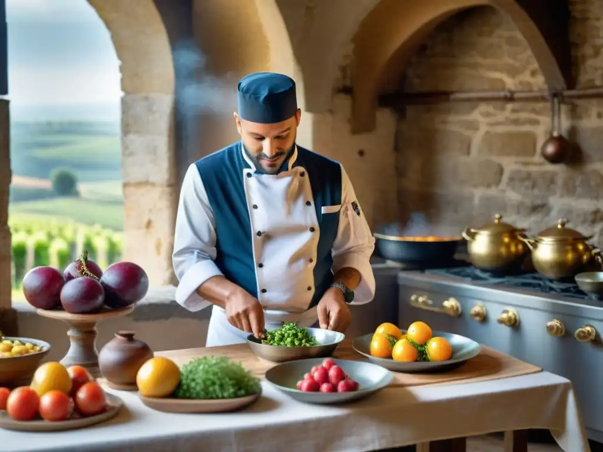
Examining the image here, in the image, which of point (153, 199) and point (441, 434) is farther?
point (153, 199)

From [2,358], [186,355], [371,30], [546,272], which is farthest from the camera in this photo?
[371,30]

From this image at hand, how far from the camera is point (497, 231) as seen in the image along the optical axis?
3955 millimetres

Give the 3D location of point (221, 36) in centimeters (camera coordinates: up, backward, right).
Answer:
(107, -447, -45)

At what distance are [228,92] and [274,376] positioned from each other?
8.68 feet

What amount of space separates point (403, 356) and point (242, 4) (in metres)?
2.71

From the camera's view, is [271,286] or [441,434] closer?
[441,434]

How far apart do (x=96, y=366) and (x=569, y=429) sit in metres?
1.38

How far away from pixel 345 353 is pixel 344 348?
0.22 ft

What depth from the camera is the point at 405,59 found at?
479 cm

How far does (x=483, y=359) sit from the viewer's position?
2451mm

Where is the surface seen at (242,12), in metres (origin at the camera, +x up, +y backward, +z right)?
(1.20, -4.42, -0.33)

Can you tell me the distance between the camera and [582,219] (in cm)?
415

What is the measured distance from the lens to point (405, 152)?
4918 mm

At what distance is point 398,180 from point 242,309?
2.74 meters

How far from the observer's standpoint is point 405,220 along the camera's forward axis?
495cm

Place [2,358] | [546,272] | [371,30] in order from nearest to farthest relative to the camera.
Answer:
1. [2,358]
2. [546,272]
3. [371,30]

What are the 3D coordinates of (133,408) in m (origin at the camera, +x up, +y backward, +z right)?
(-0.46, -1.98, -0.42)

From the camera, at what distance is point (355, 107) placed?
15.0 ft

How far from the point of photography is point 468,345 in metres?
2.45

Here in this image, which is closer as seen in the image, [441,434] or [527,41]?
[441,434]

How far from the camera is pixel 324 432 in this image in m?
1.95

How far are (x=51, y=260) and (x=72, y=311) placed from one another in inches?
238
